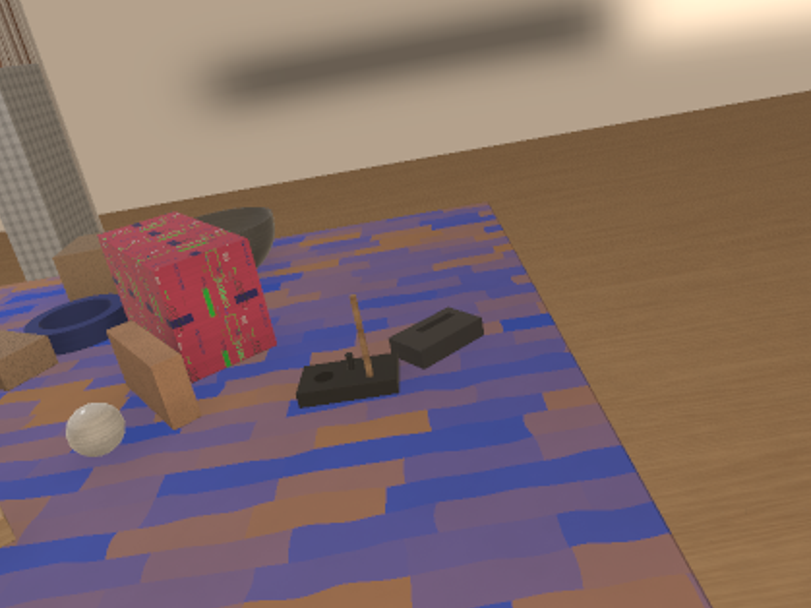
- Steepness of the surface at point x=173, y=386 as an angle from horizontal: 90°
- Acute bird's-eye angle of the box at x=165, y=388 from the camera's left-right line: 51°
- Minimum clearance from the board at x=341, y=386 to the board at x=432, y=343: 0.7 centimetres
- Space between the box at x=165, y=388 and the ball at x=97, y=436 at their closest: 2.7 centimetres
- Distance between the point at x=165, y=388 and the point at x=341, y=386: 13.3 centimetres
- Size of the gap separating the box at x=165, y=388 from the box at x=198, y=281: 1.7 centimetres
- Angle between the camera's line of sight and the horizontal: 23°
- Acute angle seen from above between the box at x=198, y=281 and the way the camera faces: 32°
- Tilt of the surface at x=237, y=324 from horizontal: 90°
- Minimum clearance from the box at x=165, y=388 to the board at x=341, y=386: 8.0 centimetres
